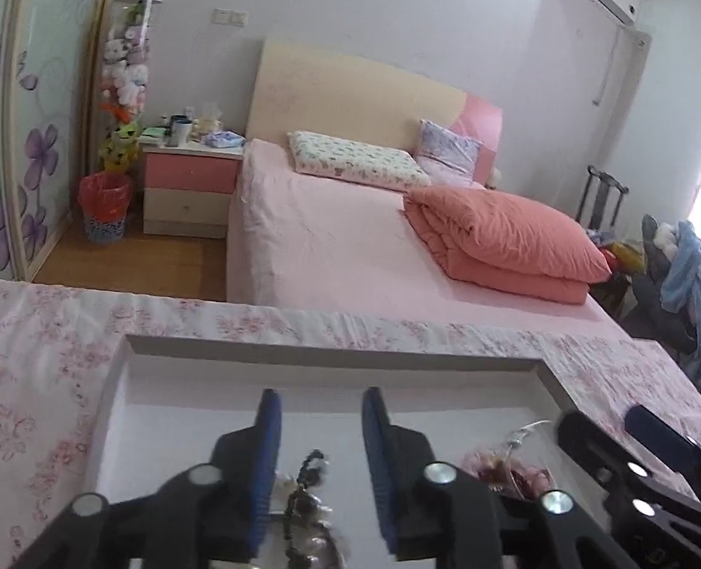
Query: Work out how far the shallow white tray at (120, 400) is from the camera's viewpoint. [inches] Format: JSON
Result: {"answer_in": 7}
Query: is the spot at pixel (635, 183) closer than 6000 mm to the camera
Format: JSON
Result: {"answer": true}
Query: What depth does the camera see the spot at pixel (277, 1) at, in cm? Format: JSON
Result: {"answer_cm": 159}
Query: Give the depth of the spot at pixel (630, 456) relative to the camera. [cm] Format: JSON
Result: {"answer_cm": 11}
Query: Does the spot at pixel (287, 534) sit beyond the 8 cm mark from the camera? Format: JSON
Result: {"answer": true}
